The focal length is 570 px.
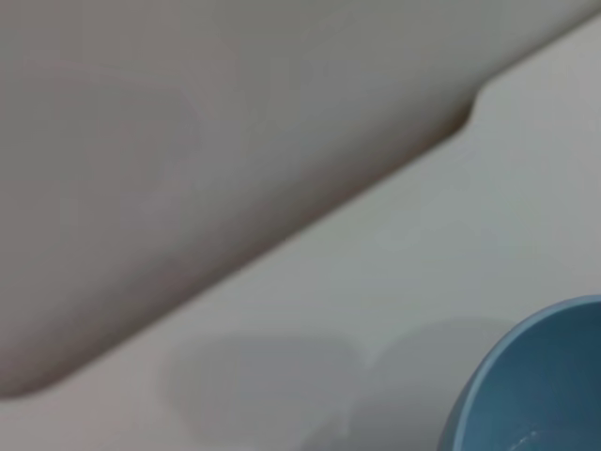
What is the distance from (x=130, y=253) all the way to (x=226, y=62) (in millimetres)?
120

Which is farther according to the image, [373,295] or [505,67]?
[505,67]

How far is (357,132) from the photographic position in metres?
0.38

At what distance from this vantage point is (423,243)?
0.34 meters

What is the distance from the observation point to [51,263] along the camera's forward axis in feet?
0.95

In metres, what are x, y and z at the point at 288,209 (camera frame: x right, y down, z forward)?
(-0.004, -0.012, 0.391)

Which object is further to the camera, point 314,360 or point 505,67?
point 505,67

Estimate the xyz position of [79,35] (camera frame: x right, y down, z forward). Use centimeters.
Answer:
(-8.1, -7.2, 21.7)

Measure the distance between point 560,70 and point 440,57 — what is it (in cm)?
10.9

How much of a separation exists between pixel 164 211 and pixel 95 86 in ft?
0.31

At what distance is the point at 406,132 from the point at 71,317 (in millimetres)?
257

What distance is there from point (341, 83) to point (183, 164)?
0.11 meters

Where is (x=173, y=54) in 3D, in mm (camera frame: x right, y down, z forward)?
(-53, -75, 250)

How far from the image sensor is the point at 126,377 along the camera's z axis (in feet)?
0.99

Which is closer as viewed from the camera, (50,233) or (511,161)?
(50,233)

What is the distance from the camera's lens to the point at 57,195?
263 millimetres

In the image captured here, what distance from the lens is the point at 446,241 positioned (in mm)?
341

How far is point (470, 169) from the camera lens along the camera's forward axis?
1.228 feet

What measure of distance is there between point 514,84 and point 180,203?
0.26 meters

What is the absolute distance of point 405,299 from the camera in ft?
1.05

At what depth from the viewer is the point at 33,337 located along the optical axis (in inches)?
12.50
